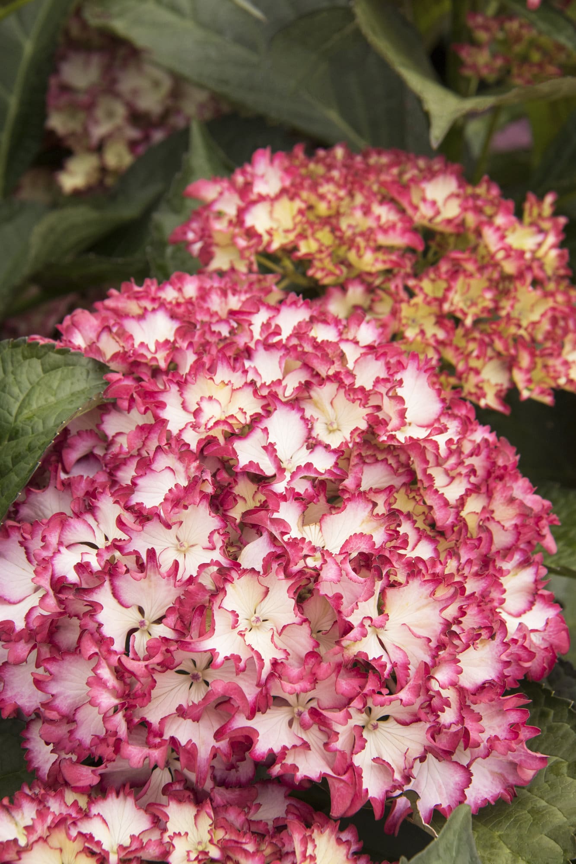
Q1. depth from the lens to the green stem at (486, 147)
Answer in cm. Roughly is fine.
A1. 52

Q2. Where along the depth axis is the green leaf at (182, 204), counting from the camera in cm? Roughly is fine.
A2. 51

